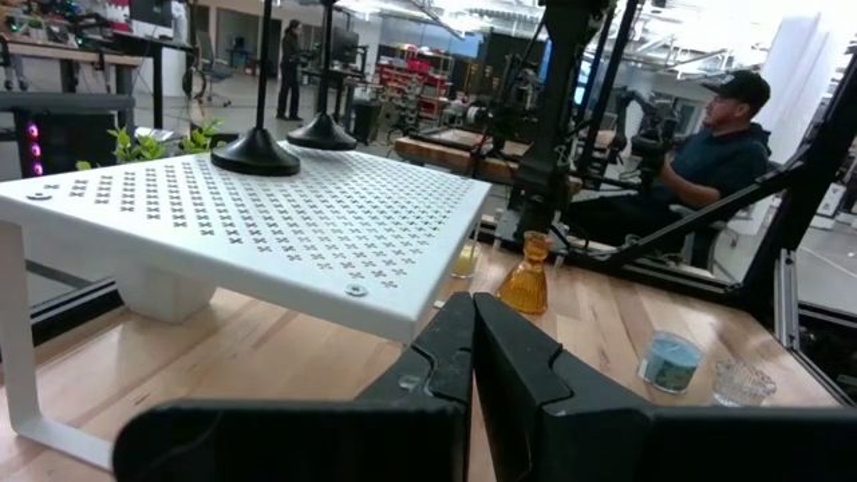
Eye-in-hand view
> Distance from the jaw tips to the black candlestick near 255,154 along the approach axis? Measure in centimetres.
23.6 cm.
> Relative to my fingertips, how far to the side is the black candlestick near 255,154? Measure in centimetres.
Left 14.6 cm.
